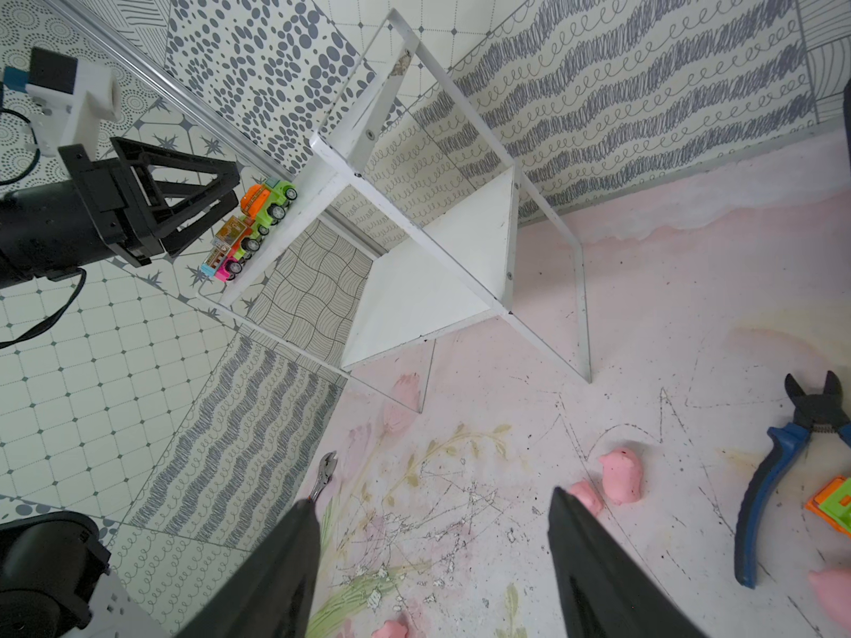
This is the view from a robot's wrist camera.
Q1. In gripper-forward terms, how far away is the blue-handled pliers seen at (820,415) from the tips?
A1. 13.3 centimeters more.

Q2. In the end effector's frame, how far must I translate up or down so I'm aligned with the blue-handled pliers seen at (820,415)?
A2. Shift 8.5 centimeters down.

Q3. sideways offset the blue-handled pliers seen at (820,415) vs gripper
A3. Probably 27.2 centimeters right.

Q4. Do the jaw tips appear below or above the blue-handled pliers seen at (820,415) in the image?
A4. The jaw tips appear below the blue-handled pliers seen at (820,415) in the image.

